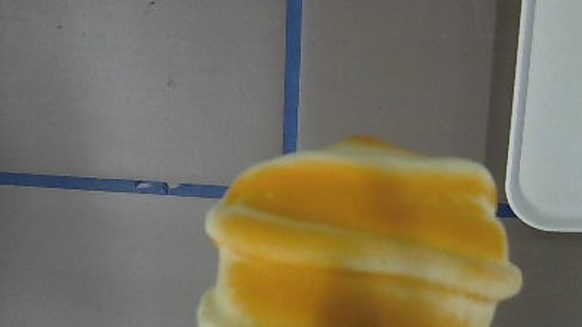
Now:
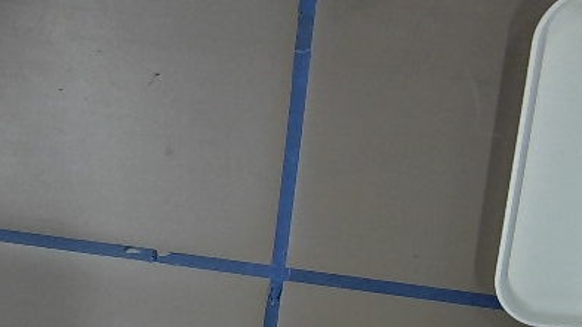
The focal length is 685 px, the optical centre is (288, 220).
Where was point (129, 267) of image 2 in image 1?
[142, 201]
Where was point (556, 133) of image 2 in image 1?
[558, 30]
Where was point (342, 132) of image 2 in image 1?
[341, 47]
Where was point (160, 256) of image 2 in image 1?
[171, 189]
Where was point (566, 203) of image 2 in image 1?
[573, 102]
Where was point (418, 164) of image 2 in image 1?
[420, 74]
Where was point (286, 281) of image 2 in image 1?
hidden
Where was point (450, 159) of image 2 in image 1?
[452, 65]
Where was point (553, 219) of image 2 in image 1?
[561, 120]
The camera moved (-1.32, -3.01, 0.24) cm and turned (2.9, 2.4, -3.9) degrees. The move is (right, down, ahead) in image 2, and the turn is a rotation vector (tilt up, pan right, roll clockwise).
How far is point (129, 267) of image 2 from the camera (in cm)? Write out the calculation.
Same point in image 1: (142, 201)
Lens distortion: small
Without the rotation = (142, 201) rotated by (-2.9, -2.4, 3.9) degrees = (112, 225)
Parallax in y = 225 - 267 = -42 px
Pixels from centre = 225 - 220 = 5 px
Depth = (focal length * move down - pixels from centre * move ahead) / parallax = (685 * (-3.01) - 5 * 0.24) / (-42) = (-2061.85 - 1.2) / (-42) = -2063.05 / (-42) = 49.1 cm
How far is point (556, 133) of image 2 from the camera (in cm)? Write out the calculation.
Same point in image 1: (558, 30)
Lens distortion: small
Without the rotation = (558, 30) rotated by (-2.9, -2.4, 3.9) degrees = (533, 87)
Parallax in y = 87 - 133 = -46 px
Pixels from centre = 87 - 220 = -133 px
Depth = (focal length * move down - pixels from centre * move ahead) / parallax = (685 * (-3.01) - (-133) * 0.24) / (-46) = (-2061.85 - (-31.92)) / (-46) = -2029.93 / (-46) = 44.1 cm
